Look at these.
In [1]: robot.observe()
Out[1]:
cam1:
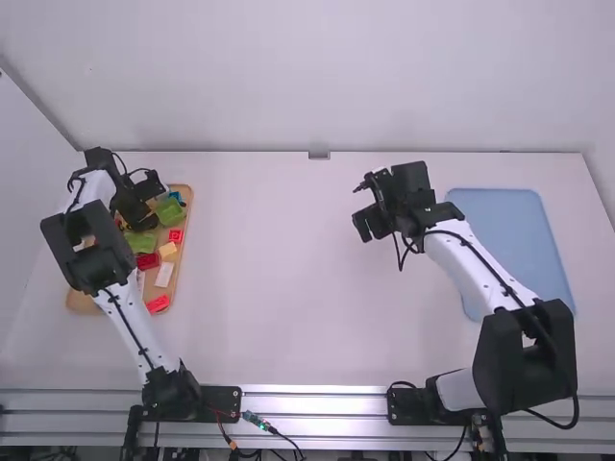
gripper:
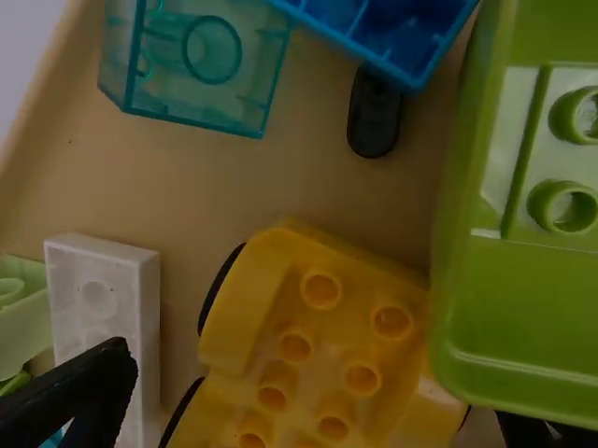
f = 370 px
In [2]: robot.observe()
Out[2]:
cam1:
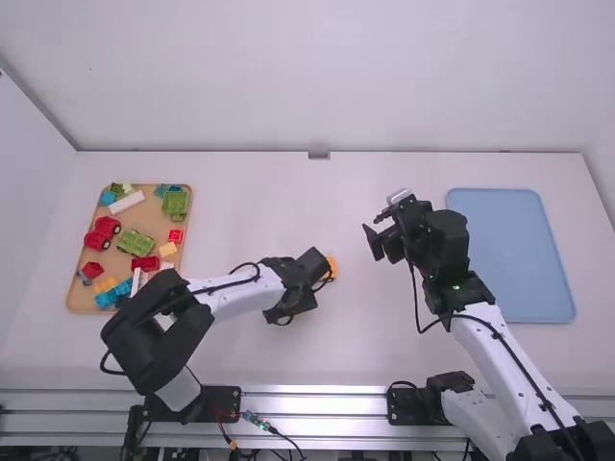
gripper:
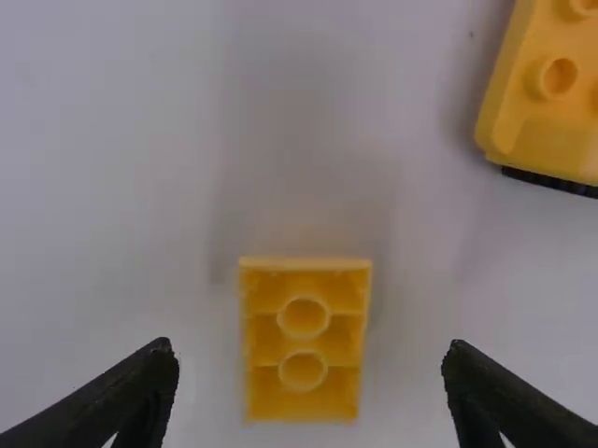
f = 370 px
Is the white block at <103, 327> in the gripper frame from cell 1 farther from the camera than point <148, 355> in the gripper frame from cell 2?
Yes.
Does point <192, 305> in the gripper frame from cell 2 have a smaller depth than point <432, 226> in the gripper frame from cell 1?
No.
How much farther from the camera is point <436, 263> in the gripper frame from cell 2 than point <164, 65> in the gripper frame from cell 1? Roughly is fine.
37 millimeters.
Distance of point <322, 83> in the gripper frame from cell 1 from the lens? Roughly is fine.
88 millimeters.
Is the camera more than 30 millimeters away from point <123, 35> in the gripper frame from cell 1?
Yes.
